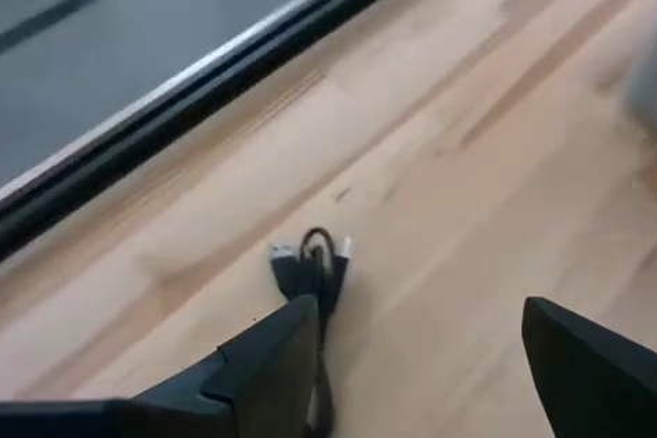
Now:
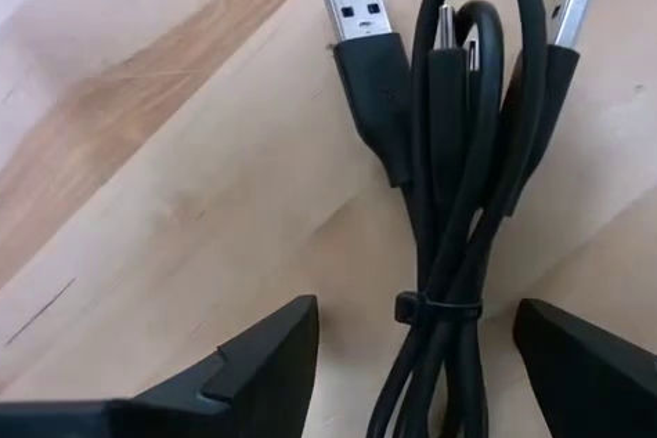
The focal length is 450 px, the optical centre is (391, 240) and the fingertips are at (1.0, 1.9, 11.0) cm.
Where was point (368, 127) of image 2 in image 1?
[282, 287]
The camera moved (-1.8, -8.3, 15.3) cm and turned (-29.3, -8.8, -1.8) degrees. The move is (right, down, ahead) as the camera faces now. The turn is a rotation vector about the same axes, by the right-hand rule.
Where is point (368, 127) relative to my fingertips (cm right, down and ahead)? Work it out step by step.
Match in image 1: (282, 287)
Lens distortion: small
With the camera's turn undone = (282, 287) rotated by (29.3, 8.8, 1.8) degrees = (351, 45)
Parallax in y = 45 - 127 = -82 px
Pixels from centre = 45 - 240 = -195 px
Depth = (focal length * move down - pixels from centre * move ahead) / parallax = (450 * (-8.3) - (-195) * 15.3) / (-82) = (-3735 - (-2983.5)) / (-82) = -751.5 / (-82) = 9.2 cm
Right of the camera = (x - centre x) * depth / focal length = (368 - 391) * 9.2 / 450 = -0.5 cm
Down from the camera = (y - centre y) * depth / focal length = (127 - 240) * 9.2 / 450 = -2.3 cm
Offset = (right, down, depth) - fingertips = (-0.5, -2.3, 9.2) - (1.0, 1.9, 11.0) = (-1.5, -4.2, -1.8) cm
Would closing now pinch that exact spot? no
